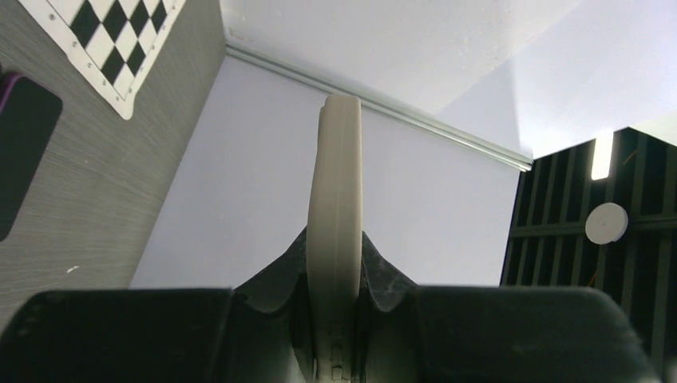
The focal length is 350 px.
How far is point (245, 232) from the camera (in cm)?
84.3
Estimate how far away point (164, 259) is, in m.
0.790
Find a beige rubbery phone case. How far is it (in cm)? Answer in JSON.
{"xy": [334, 211], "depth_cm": 8.7}
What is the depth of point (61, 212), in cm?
40.5
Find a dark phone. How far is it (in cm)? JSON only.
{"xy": [31, 107], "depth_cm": 30.1}
